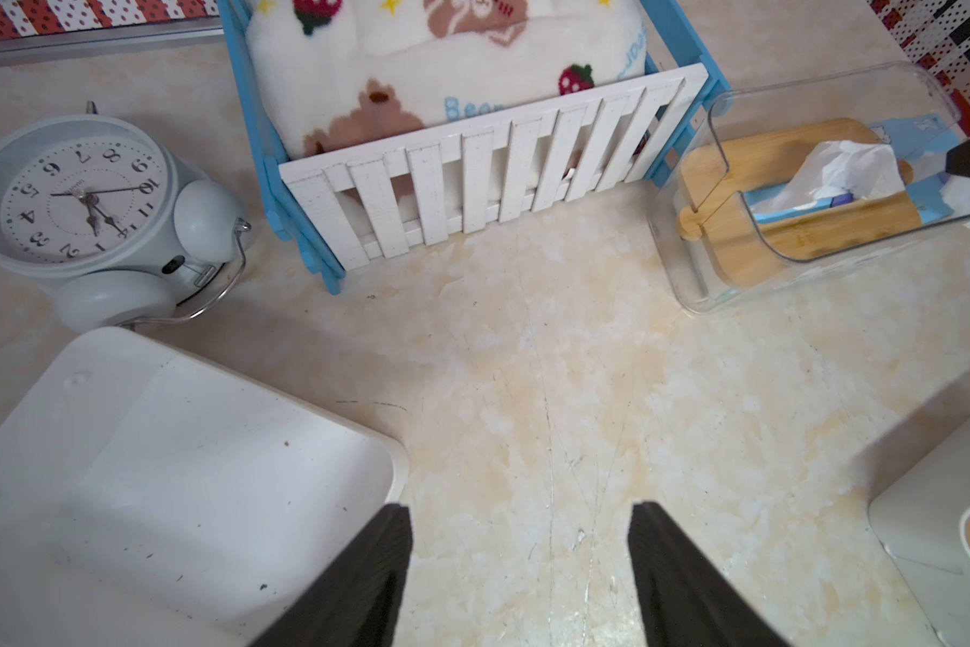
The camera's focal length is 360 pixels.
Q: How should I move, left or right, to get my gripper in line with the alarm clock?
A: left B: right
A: A
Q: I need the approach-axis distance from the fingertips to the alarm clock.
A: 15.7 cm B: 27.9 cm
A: A
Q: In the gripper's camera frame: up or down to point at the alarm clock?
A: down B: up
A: B
